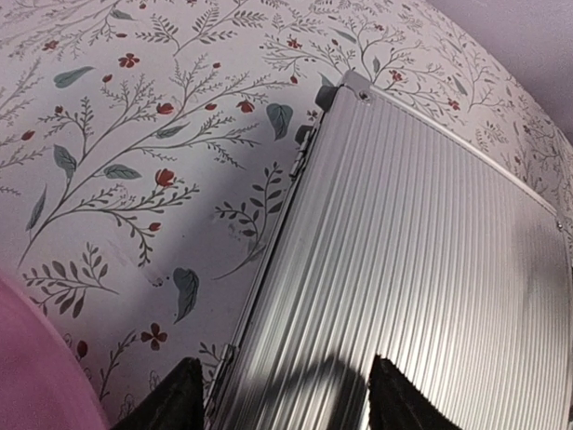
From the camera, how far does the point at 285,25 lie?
0.868 ft

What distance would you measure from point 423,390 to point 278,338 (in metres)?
0.060

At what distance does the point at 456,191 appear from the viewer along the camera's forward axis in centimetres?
14.4

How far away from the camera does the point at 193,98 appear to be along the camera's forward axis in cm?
20.1

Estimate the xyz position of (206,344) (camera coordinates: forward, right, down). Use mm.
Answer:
(144, -39, 64)

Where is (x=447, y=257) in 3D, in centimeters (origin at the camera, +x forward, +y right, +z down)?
(12.5, 7.0, 1.8)

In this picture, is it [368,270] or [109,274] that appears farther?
[109,274]

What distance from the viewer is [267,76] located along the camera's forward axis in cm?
22.8

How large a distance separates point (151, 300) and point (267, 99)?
0.508 ft

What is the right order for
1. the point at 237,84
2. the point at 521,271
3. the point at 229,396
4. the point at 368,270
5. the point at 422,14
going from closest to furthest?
the point at 229,396 → the point at 368,270 → the point at 521,271 → the point at 237,84 → the point at 422,14

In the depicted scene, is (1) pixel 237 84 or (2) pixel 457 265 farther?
(1) pixel 237 84

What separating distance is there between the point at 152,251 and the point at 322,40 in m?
0.242

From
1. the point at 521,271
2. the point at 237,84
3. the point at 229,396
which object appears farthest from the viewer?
the point at 237,84

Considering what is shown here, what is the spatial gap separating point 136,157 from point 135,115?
3.3cm

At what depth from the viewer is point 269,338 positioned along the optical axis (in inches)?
3.63

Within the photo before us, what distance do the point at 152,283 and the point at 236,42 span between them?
0.201m

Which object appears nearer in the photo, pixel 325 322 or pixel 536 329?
pixel 325 322

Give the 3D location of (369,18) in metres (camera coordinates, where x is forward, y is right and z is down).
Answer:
(0.322, 0.100, -0.236)

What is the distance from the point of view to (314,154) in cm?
12.8

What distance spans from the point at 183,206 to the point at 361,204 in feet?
0.320

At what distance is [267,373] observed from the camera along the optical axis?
8.8 centimetres

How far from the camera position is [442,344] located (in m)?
0.108

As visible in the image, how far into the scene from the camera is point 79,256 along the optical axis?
0.141m
